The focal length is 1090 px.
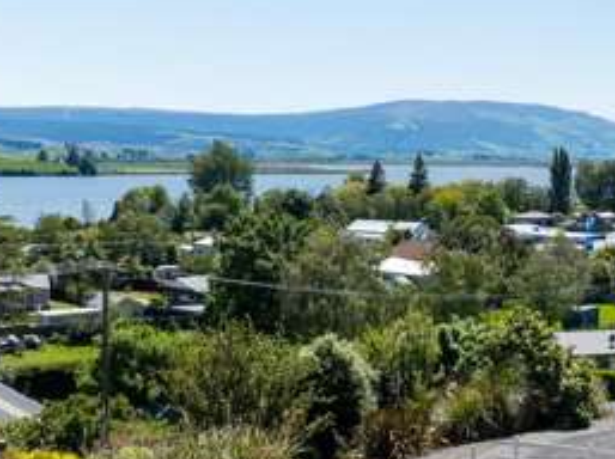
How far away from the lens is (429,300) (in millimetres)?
55291

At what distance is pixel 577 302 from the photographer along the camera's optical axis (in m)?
66.2

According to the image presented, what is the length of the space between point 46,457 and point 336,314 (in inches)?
874

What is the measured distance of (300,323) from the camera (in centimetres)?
5165

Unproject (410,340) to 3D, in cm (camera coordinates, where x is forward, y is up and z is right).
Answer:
(3770, -387, 358)

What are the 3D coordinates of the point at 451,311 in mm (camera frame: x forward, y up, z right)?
(55618, -4259, 7381)

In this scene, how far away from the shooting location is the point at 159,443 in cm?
2781

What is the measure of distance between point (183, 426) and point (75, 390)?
2091 cm

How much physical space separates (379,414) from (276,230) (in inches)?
942

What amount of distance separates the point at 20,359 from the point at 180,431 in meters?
30.7

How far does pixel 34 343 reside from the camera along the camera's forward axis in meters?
65.7

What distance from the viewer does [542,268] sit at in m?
63.0

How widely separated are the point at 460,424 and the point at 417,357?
4051 mm

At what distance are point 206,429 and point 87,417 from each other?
269 inches

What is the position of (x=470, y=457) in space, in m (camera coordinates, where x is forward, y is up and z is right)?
(29.90, -6.36, 4.51)

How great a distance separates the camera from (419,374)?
37096mm

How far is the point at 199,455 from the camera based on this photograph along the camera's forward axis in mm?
26351

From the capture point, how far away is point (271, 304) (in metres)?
52.6
